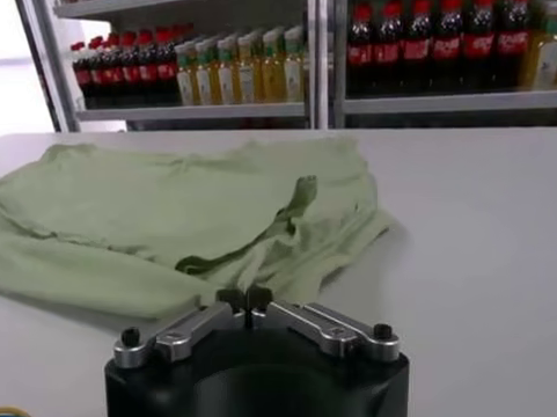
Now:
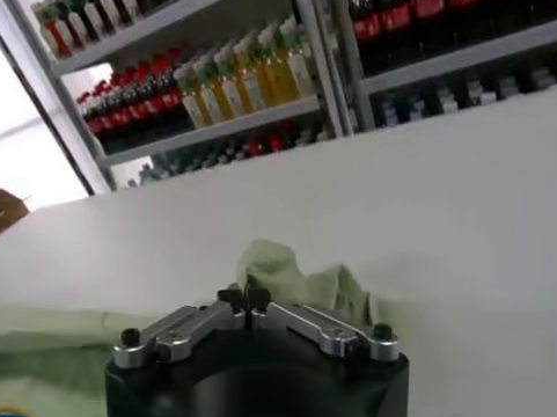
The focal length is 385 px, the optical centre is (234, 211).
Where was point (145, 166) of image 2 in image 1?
[120, 130]
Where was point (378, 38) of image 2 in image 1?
[367, 66]
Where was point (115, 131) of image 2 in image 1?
[102, 87]
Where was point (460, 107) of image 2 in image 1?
hidden
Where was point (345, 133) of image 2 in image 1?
hidden
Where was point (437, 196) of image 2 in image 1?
[398, 179]
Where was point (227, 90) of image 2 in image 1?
[222, 77]
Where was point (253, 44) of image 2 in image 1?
[256, 41]
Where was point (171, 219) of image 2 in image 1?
[161, 161]
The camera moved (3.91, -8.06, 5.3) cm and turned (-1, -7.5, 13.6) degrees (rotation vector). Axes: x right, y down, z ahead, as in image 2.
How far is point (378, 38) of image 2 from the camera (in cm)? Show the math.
Match in image 1: (367, 66)
Lens distortion: small
Without the rotation = (367, 66) rotated by (1, 7.5, -13.6) degrees = (385, 16)
Shift in y = 16 − 38 = -22 px
Pixels from centre = 16 − 211 = -195 px
Depth = (focal length × move down − pixels from centre × move ahead) / shift = (385 × (-8.06) − (-195) × 5.3) / (-22) = (-3103.1 − (-1033.5)) / (-22) = -2069.6 / (-22) = 94.1 cm
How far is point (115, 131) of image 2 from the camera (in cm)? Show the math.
Match in image 1: (102, 87)
Lens distortion: small
Without the rotation = (102, 87) rotated by (1, 7.5, -13.6) degrees = (130, 112)
Shift in y = 112 − 131 = -19 px
Pixels from centre = 112 − 211 = -99 px
Depth = (focal length × move down − pixels from centre × move ahead) / shift = (385 × (-8.06) − (-99) × 5.3) / (-19) = (-3103.1 − (-524.7)) / (-19) = -2578.4 / (-19) = 135.7 cm
